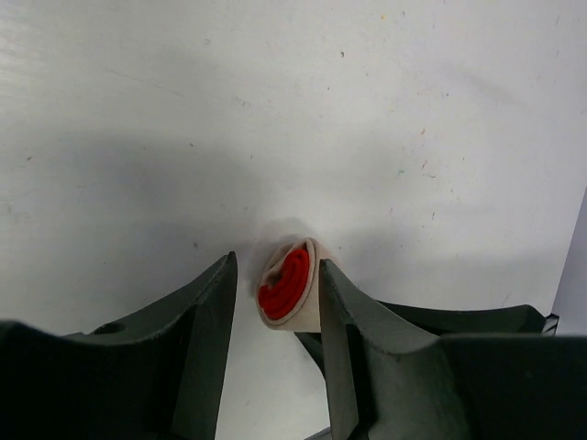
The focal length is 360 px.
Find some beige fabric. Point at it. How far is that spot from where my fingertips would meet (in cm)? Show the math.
Where the fingertips would meet: at (277, 265), depth ≈ 14.9 cm
Beige fabric: at (303, 318), depth ≈ 18.5 cm
Forward = object depth − fingertip depth = 18.5 − 14.9 = 3.6 cm
Right of the fingertips ≈ 1.2 cm
Down from the fingertips ≈ 3.2 cm
Total distance = √(forward² + right² + down²) = √(3.6² + 1.2² + 3.2²) = 5.0 cm
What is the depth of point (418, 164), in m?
0.290
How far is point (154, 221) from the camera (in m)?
0.170
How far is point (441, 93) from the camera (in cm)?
28.7
